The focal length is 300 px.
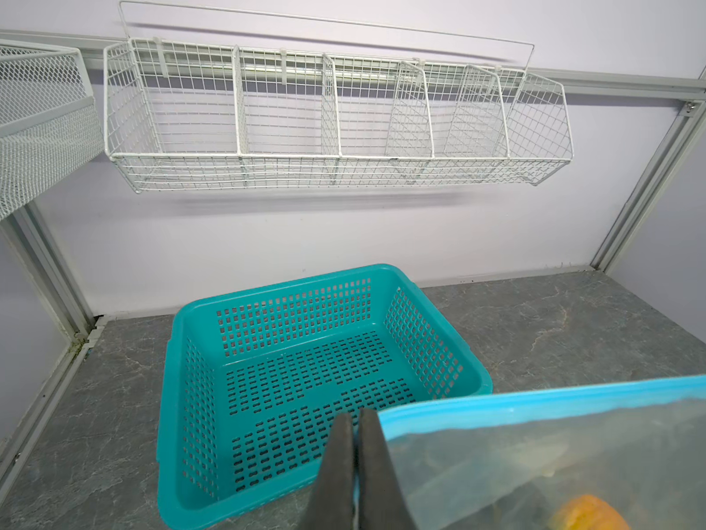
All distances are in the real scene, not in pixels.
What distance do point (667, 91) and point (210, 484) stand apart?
933mm

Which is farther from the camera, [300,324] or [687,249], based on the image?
[687,249]

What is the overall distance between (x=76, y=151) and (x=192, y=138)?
0.144m

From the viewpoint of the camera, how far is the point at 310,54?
0.386 m

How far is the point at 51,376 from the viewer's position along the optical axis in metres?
0.456

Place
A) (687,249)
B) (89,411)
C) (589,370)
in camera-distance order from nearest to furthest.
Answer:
(89,411) < (589,370) < (687,249)

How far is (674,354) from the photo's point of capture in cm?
56.2

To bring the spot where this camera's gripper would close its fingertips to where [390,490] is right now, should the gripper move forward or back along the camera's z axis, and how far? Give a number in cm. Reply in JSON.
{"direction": "back", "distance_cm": 3.1}

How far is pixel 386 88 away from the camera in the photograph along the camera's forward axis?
446 millimetres

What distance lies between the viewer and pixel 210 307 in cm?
42.3

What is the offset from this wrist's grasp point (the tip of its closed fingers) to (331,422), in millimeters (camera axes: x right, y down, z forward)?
(-28, 151, 312)

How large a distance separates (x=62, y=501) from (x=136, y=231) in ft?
1.112

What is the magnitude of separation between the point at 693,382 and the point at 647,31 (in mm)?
676

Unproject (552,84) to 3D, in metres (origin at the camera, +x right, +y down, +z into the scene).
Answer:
(0.296, -0.250, 0.442)

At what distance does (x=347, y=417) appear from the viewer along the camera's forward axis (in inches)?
3.50

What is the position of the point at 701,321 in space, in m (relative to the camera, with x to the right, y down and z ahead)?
(0.727, 0.109, 0.631)

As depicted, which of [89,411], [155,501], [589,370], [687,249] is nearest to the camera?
[155,501]

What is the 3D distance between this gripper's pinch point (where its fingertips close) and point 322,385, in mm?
379

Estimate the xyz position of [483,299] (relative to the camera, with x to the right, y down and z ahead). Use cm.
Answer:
(27.9, 6.8, 64.3)

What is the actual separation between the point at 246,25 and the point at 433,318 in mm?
443

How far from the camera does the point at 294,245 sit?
57.5 centimetres

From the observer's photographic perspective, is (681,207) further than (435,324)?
Yes

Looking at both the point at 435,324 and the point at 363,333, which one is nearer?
the point at 435,324

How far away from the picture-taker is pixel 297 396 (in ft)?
1.420

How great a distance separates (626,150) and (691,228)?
0.205 meters

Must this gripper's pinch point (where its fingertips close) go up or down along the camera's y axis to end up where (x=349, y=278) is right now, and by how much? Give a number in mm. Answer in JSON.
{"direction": "up", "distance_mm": 29}

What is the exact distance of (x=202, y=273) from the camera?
558 millimetres
